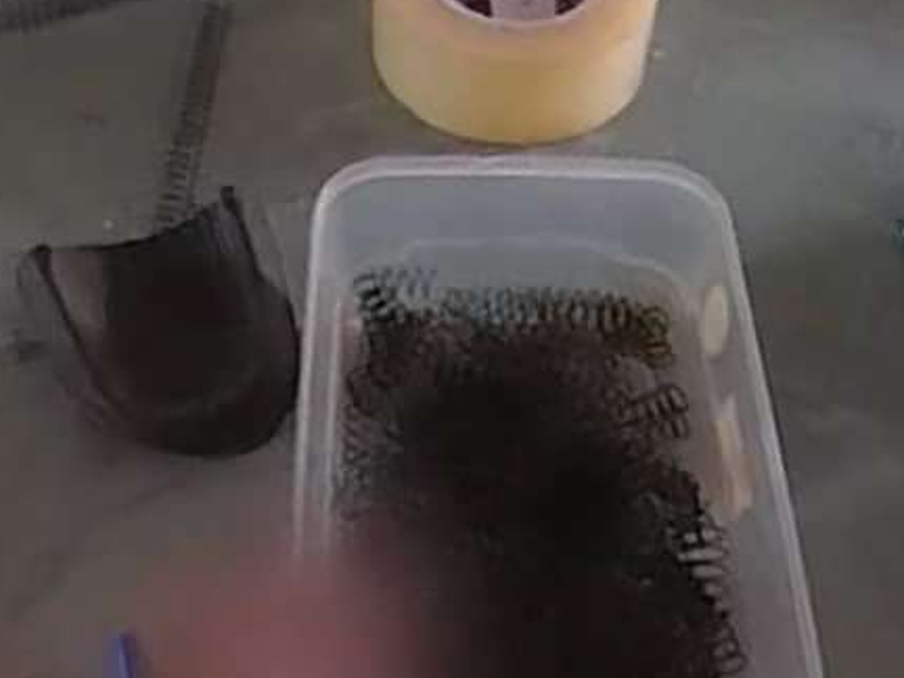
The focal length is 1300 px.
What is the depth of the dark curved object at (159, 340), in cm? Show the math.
Edge pixels: (160, 224), (229, 458)
Physical span ≈ 9.4 cm
Span in the image = √((229 - 160)² + (458 - 224)²) = 244 px
Distance from the camera = focal length × physical span / span in the image = 1300 × 9.4 / 244 = 50.1 cm
